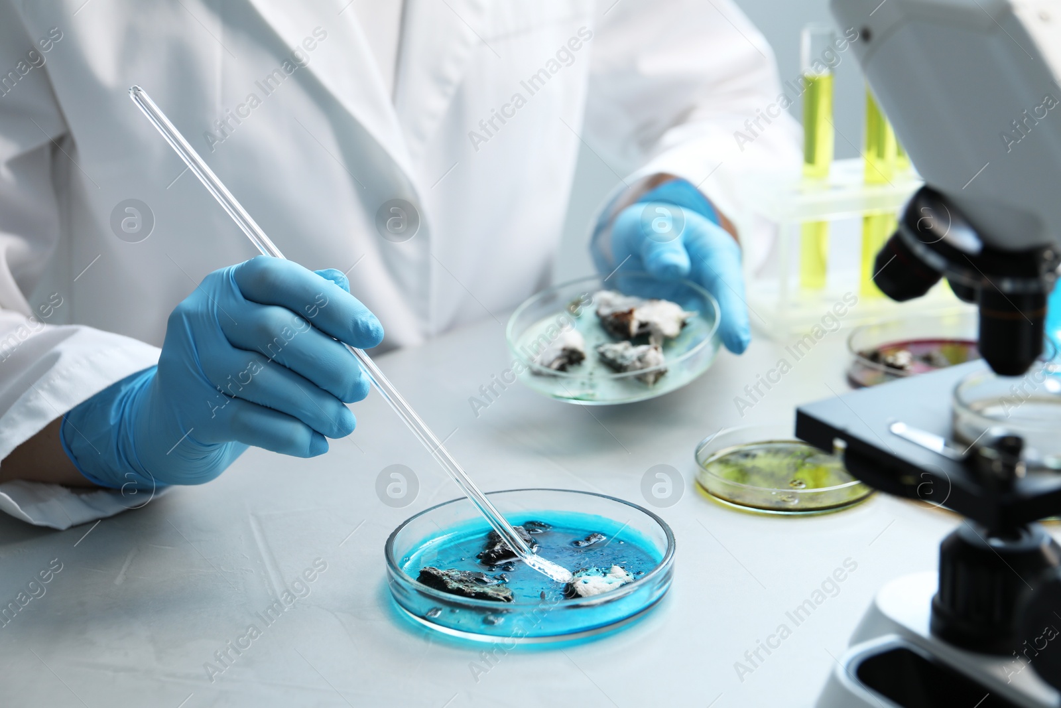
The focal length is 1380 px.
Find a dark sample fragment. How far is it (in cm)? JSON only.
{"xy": [465, 584], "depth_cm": 47.1}
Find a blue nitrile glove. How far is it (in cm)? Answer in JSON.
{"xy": [233, 380], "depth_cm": 51.7}
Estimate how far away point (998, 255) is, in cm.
38.3
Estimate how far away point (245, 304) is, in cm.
51.7
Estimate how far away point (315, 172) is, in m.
0.659
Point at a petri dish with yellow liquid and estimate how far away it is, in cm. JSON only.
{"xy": [774, 472], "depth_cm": 54.4}
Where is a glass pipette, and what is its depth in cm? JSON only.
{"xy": [359, 354], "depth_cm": 52.6}
